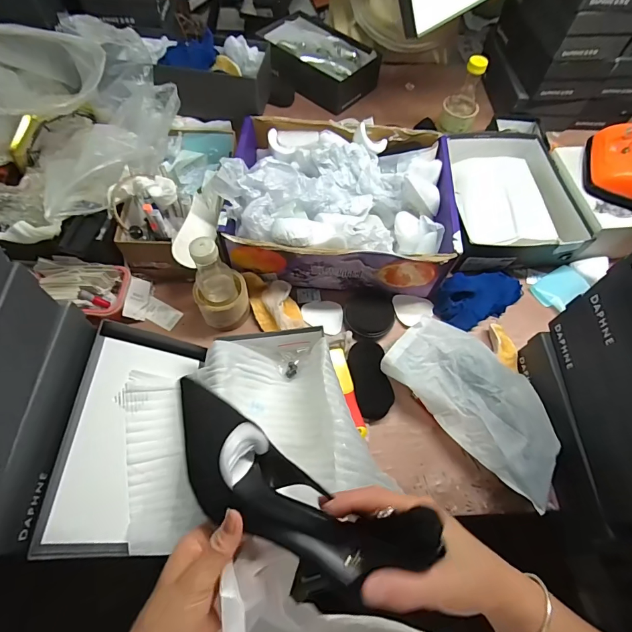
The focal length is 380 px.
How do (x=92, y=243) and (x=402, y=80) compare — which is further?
(x=402, y=80)

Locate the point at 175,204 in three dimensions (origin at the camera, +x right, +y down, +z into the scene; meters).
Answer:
(-0.249, -0.197, 0.677)

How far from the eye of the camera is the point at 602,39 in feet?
2.57

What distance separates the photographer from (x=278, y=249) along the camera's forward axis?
630mm

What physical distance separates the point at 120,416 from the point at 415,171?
65.7 centimetres

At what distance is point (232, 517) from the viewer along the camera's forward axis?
0.931ft

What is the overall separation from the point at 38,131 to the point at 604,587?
1.50 meters

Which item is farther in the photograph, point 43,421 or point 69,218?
point 69,218

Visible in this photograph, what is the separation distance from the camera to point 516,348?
27.29 inches

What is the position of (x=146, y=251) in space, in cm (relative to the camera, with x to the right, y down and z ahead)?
(-30.9, -11.8, 70.0)

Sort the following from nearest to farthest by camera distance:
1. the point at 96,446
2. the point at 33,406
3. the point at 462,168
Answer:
the point at 33,406 < the point at 96,446 < the point at 462,168

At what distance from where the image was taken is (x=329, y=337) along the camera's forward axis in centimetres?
69.0

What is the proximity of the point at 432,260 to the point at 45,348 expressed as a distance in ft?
1.84

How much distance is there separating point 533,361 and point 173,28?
98.1cm

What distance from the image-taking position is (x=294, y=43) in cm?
99.6

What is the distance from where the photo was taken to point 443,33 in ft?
3.40

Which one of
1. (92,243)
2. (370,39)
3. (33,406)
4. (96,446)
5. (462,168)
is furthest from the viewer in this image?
(370,39)

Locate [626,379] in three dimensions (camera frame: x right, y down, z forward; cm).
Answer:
(38.1, 7.9, 47.1)

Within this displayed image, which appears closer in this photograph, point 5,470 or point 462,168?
point 5,470

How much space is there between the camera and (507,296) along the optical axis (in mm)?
744

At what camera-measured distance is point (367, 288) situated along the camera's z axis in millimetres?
727

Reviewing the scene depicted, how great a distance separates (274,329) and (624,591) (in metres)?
0.98

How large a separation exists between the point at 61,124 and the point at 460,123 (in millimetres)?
826
